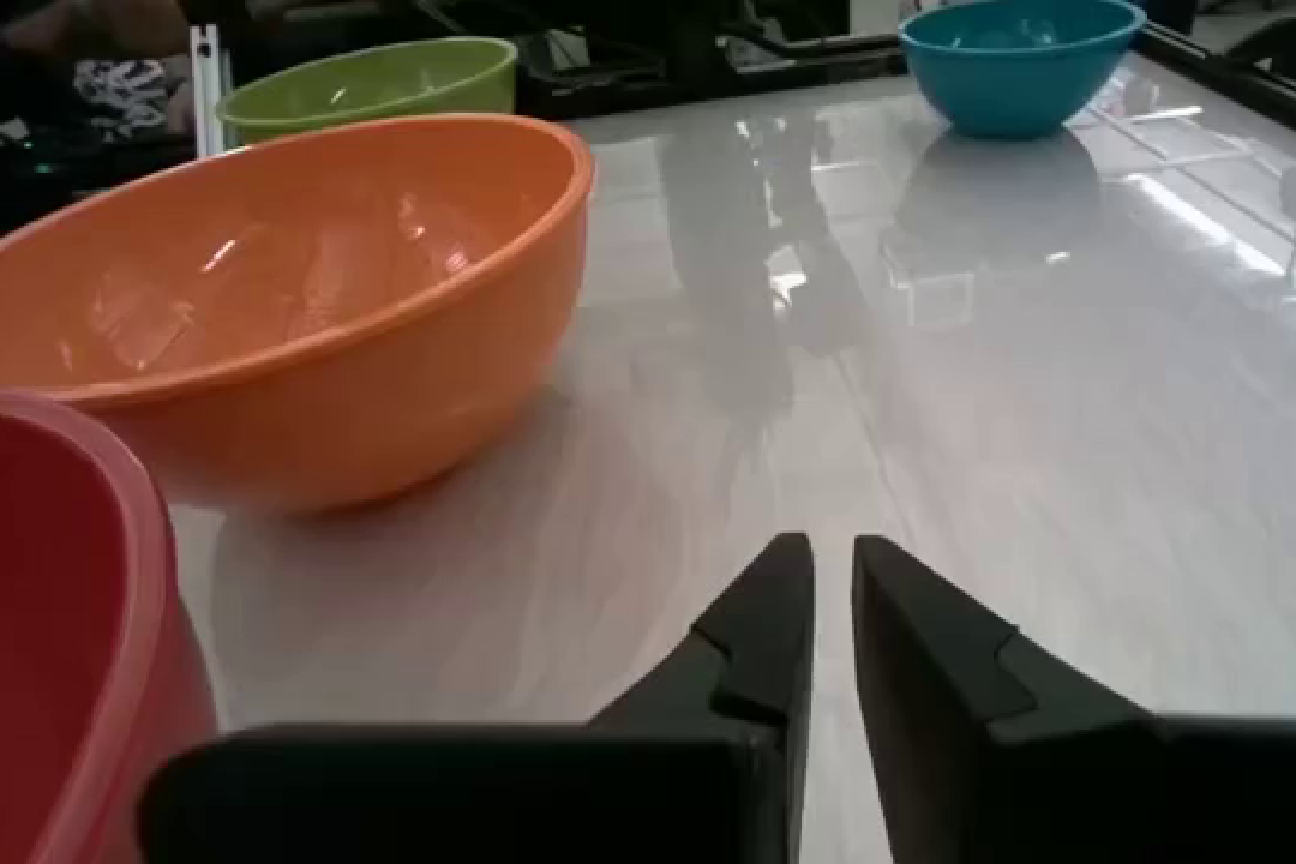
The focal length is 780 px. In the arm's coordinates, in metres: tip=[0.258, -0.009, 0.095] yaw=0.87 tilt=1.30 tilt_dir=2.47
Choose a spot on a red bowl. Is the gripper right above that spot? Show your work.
Red bowl: pixel (63, 589)
Going straight down, the gripper lands: below the picture
Error right in the picture ≈ -0.170 m
Error up in the picture ≈ 0.042 m
Picture right, in the arm's axes = (cos(yaw), sin(yaw)) = (cos(0.87), sin(0.87)) = (0.645, 0.764)
Picture up, in the arm's axes = (-sin(yaw), cos(yaw)) = (-0.764, 0.645)
Move = error right × picture right + error up × picture up = -0.170 × (0.645, 0.764) + 0.042 × (-0.764, 0.645) = (-0.142, -0.103) m
Goal = tip + move = (0.258, -0.009) + (-0.142, -0.103) = (0.116, -0.112) m
Length of the move = √((-0.142)² + (-0.103)²) = 0.175 m
Lined up (within 0.02 m)? 0.175 ≥ 0.02, so no
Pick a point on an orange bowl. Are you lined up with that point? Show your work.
Orange bowl: pixel (294, 308)
Going straight down, the gripper lands: below the picture
Error right in the picture ≈ -0.230 m
Error up in the picture ≈ 0.247 m
Picture right, in the arm's axes = (cos(yaw), sin(yaw)) = (cos(0.87), sin(0.87)) = (0.645, 0.764)
Picture up, in the arm's axes = (-sin(yaw), cos(yaw)) = (-0.764, 0.645)
Move = error right × picture right + error up × picture up = -0.230 × (0.645, 0.764) + 0.247 × (-0.764, 0.645) = (-0.337, -0.016) m
Goal = tip + move = (0.258, -0.009) + (-0.337, -0.016) = (-0.079, -0.025) m
Length of the move = √((-0.337)² + (-0.016)²) = 0.337 m
Lined up (within 0.02 m)? 0.337 ≥ 0.02, so no
